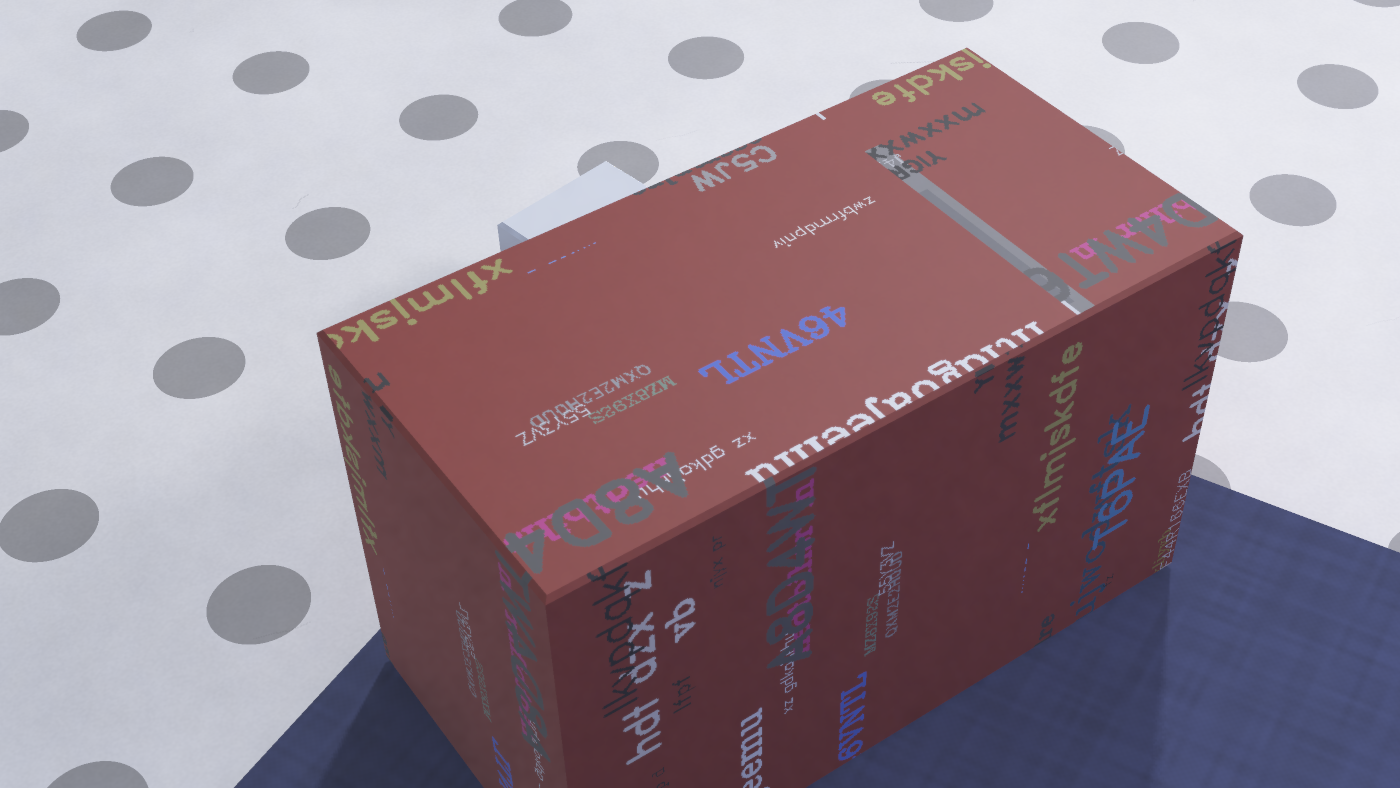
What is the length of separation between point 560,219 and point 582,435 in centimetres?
12.1

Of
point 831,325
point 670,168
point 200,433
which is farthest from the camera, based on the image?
point 670,168

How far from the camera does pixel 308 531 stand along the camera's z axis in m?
0.36

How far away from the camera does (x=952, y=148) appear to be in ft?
1.03

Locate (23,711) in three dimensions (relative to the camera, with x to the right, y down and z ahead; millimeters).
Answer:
(-118, 56, 334)

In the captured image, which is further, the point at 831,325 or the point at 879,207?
the point at 879,207

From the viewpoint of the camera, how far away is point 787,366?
27.6 cm

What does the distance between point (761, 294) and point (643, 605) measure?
0.181 ft

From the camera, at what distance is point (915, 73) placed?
1.078ft

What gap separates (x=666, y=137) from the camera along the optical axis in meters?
0.45

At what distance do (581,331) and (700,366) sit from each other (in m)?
0.02

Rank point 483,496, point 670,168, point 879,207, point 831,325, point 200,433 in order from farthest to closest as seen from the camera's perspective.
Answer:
point 670,168, point 200,433, point 879,207, point 831,325, point 483,496

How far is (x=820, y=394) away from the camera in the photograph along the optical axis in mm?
271

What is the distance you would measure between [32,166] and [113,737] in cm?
17.5

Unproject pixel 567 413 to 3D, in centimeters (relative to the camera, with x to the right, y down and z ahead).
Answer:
(-1.9, 0.3, 27.0)

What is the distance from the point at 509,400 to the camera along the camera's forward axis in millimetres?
272

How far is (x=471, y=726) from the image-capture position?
30.6 cm

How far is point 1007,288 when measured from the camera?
28.7 centimetres

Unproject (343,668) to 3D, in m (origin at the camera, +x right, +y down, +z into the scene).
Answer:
(-0.063, 0.048, 0.337)

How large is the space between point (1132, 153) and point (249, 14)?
22.8 cm

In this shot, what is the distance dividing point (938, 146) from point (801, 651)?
3.41 inches

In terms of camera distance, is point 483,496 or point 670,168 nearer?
point 483,496
